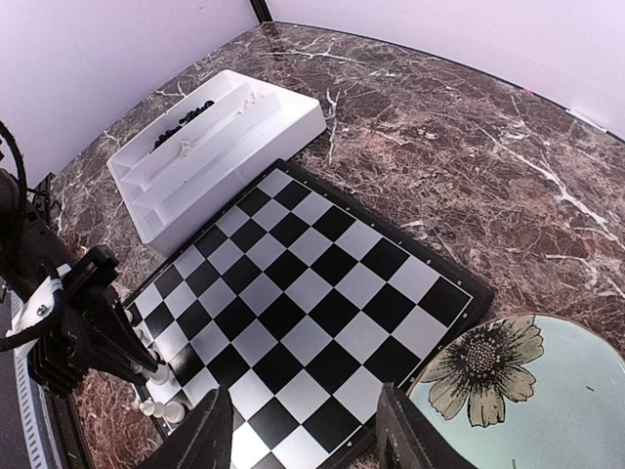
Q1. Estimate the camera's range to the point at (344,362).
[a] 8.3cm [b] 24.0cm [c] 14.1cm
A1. b

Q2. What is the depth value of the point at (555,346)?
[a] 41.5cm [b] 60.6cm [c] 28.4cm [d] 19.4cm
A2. d

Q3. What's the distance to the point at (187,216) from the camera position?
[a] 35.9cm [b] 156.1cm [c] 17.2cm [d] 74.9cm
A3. a

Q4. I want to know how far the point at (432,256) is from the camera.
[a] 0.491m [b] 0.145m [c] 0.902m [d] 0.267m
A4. d

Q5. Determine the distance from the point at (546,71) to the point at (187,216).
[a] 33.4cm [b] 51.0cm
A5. b

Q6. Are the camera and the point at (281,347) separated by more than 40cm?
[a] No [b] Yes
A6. a

